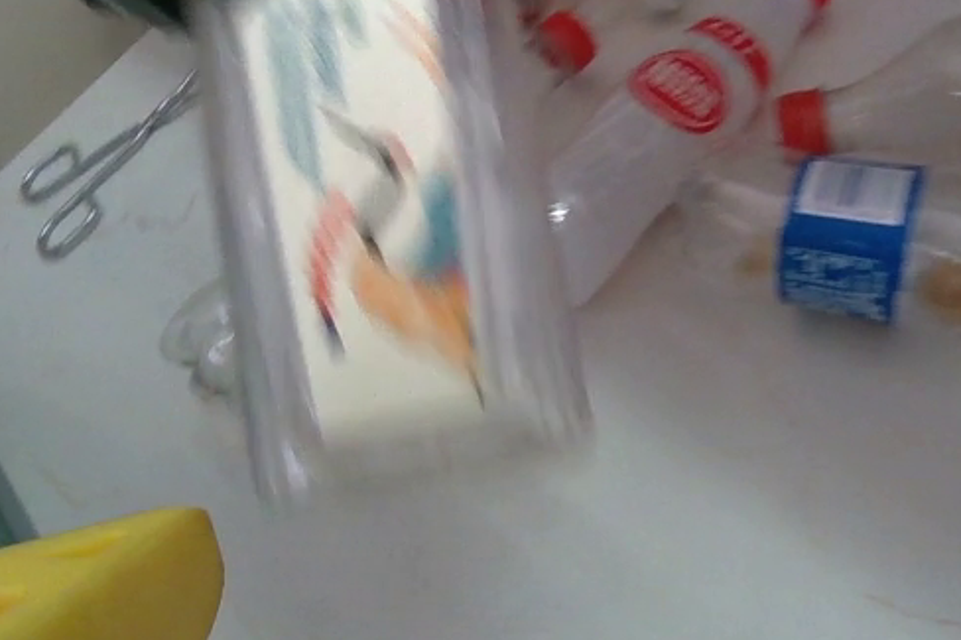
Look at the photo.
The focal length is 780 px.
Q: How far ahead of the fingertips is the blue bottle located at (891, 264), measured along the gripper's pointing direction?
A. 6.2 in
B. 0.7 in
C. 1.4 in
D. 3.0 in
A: A.
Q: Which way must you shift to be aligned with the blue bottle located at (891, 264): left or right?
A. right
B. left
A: A.
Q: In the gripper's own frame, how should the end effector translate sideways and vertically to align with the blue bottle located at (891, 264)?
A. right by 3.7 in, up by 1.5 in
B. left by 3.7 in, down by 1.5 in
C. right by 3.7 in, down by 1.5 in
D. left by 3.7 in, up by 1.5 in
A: C.
